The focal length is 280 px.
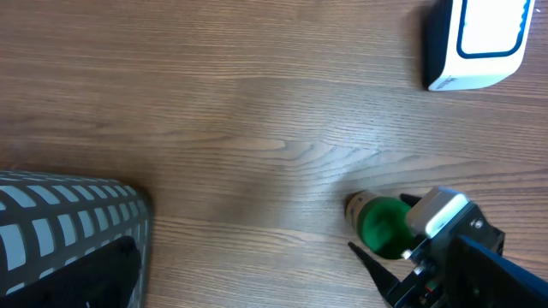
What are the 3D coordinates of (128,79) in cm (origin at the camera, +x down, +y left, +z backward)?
(-10.9, 21.2, -39.9)

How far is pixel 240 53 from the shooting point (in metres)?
0.394

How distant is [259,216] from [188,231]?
103mm

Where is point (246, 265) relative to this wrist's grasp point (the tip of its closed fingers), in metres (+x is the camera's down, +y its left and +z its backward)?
(0.121, 0.039, -0.292)

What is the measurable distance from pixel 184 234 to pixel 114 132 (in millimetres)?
179

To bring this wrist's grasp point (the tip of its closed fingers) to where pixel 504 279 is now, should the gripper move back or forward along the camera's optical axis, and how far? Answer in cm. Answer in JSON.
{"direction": "back", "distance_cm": 3.1}

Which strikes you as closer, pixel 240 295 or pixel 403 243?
pixel 403 243

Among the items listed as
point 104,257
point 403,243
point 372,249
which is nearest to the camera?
point 104,257

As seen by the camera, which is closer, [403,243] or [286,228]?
[403,243]

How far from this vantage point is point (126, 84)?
1.308 feet

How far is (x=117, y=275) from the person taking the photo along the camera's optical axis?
0.259 feet

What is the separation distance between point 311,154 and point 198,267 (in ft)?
0.735

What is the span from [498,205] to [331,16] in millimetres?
348

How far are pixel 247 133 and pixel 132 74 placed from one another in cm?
18.8

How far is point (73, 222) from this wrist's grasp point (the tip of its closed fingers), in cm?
18.9

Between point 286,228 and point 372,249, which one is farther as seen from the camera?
point 286,228

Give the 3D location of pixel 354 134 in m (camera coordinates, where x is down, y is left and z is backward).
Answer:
(-0.028, -0.111, -0.385)

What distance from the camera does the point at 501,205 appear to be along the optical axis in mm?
376

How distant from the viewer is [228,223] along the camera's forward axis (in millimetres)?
389

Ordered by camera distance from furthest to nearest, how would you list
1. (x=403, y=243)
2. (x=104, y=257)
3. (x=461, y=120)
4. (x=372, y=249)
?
(x=461, y=120), (x=372, y=249), (x=403, y=243), (x=104, y=257)

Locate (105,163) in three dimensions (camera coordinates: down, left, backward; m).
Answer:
(0.013, 0.243, -0.397)

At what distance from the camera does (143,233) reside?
341 mm

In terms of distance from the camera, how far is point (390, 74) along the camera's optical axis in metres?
0.385

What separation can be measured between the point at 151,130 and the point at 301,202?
9.31 inches

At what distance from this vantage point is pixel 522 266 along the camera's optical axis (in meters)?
0.374

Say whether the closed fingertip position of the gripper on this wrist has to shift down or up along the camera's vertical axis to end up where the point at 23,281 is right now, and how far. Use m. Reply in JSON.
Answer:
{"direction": "down", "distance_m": 0.040}

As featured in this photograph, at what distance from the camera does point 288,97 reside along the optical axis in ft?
1.279
